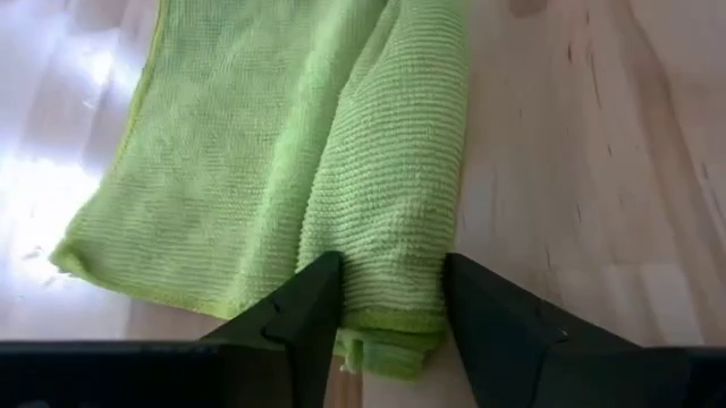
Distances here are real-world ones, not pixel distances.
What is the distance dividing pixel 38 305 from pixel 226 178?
82 mm

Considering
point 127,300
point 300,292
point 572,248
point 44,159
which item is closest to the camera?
point 300,292

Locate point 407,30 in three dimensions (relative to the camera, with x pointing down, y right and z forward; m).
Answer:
(-0.056, 0.013, 0.117)

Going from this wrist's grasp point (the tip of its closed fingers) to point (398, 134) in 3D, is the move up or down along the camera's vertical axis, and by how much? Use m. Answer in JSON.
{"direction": "up", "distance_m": 0.040}

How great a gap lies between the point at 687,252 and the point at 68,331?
18.9cm

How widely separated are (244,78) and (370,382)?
0.118m

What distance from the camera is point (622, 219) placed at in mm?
97

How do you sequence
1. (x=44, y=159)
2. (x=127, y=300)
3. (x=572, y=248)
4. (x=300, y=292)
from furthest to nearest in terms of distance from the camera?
(x=44, y=159), (x=127, y=300), (x=572, y=248), (x=300, y=292)

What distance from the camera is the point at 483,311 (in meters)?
0.079

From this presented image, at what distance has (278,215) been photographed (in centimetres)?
11.7

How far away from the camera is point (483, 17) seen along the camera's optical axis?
0.128m

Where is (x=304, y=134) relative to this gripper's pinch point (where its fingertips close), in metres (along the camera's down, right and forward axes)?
(-0.044, -0.031, 0.015)

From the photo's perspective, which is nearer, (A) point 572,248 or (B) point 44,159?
(A) point 572,248

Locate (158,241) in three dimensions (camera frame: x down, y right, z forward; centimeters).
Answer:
(1.2, -7.2, 12.7)

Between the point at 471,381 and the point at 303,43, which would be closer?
the point at 471,381

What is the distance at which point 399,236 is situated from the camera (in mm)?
99

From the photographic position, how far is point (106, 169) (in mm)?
145

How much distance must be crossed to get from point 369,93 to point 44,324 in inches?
5.44

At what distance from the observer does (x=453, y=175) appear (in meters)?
0.106

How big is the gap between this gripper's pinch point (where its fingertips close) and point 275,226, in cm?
4.1

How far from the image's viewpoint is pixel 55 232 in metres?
0.140

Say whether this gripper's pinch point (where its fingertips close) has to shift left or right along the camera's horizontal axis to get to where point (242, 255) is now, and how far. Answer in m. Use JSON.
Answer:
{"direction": "left", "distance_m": 0.050}

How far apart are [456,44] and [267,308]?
0.319 ft

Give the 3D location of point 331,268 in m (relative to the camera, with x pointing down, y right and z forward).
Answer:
(0.015, -0.009, 0.092)

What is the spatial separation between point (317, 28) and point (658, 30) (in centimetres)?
11.4

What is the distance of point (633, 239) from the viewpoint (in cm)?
9.5

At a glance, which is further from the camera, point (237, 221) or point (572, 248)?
point (237, 221)
